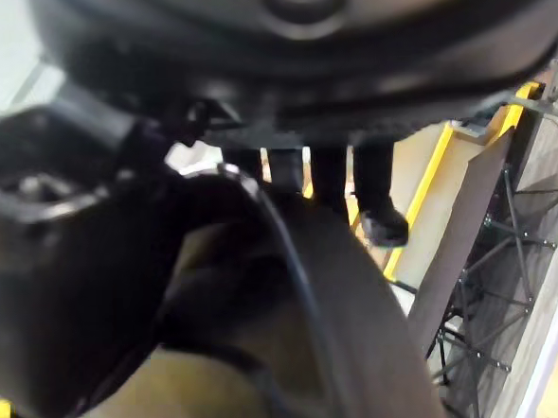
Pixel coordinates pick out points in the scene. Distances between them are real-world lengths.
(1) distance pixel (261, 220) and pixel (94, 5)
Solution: 51 mm
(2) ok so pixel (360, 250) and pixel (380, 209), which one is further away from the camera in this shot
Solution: Pixel (380, 209)
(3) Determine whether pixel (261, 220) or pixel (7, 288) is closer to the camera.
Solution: Pixel (7, 288)
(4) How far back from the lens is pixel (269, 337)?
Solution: 72 mm
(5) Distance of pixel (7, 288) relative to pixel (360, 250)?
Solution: 71 mm
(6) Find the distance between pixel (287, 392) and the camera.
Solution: 71 mm
